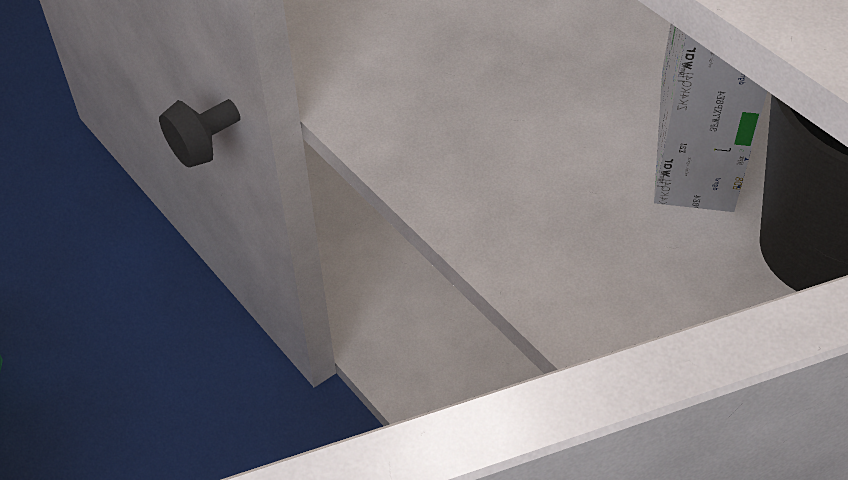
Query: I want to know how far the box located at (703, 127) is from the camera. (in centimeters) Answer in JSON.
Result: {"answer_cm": 41.5}
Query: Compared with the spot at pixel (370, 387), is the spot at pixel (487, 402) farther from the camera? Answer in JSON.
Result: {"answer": false}
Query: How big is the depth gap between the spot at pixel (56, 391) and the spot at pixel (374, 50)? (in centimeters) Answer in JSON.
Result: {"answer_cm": 11.4}
